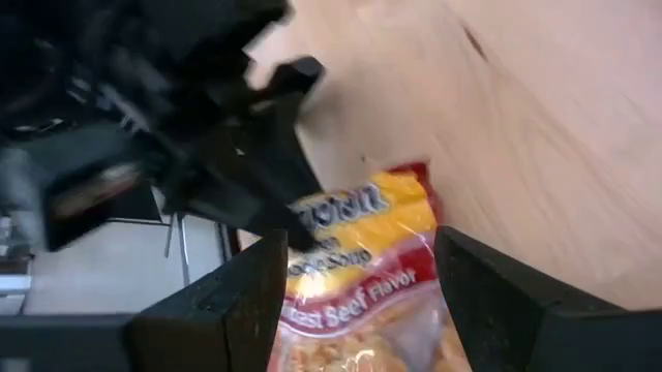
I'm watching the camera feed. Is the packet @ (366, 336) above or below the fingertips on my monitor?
In the photo, the packet @ (366, 336) is below the fingertips.
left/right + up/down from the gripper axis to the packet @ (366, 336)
It's 6 millimeters right and 60 millimeters down in the gripper's frame.
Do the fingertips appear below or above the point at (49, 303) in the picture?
The fingertips appear above the point at (49, 303) in the picture.
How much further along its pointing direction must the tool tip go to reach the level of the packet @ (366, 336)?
22 millimeters in the pointing direction.
